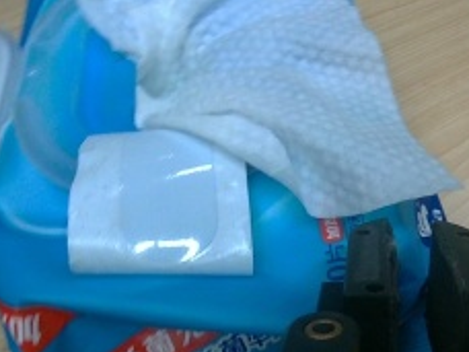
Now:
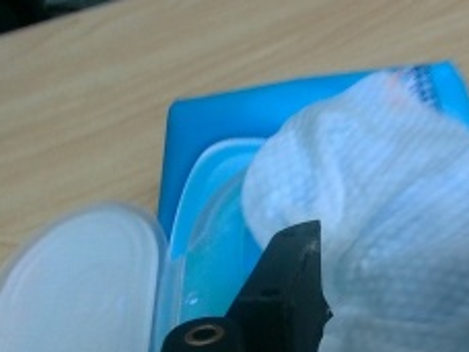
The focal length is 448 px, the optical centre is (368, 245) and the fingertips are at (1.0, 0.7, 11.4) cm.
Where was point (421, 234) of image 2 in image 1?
[255, 21]
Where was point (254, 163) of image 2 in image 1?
out of view
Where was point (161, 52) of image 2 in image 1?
out of view
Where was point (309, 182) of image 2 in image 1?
out of view
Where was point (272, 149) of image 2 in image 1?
out of view
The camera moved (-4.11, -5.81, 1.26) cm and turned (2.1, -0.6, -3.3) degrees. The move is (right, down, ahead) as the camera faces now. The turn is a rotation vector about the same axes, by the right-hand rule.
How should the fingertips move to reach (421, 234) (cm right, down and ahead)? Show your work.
Same point in image 1: (255, 21)
Lens distortion: small
Corrected for the turn = (255, 21) rotated by (-2.1, 0.6, 3.3) degrees = (274, 36)
Parallax in y = 36 − 234 = -198 px
Pixels from centre = 36 − 245 = -209 px
Depth = (focal length × move down − pixels from centre × move ahead) ÷ parallax = (448 × (-5.81) − (-209) × 1.26) ÷ (-198) = (-2602.88 − (-263.34)) ÷ (-198) = -2339.54 ÷ (-198) = 11.8 cm
Right of the camera = (x − centre x) × depth ÷ focal length = (421 − 368) × 11.8 ÷ 448 = 1.4 cm
Down from the camera = (y − centre y) × depth ÷ focal length = (234 − 245) × 11.8 ÷ 448 = -0.3 cm
From the fingertips = (right, down, depth) − fingertips = (1.4, -0.3, 11.8) − (1.0, 0.7, 11.4) = (0.4, -1.0, 0.4) cm
Between the fingers? maybe
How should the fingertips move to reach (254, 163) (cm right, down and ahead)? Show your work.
Same point in image 1: out of view, so can't triangulate
Estimated depth ≈ 13.2 cm
Right of the camera = (x − centre x) × depth ÷ focal length = (254 − 368) × 13.2 ÷ 448 = -3.4 cm
Down from the camera = (y − centre y) × depth ÷ focal length = (163 − 245) × 13.2 ÷ 448 = -2.4 cm
From the fingertips = (right, down, depth) − fingertips = (-3.4, -2.4, 13.2) − (1.0, 0.7, 11.4) = (-4.4, -3.1, 1.8) cm
Between the fingers? no
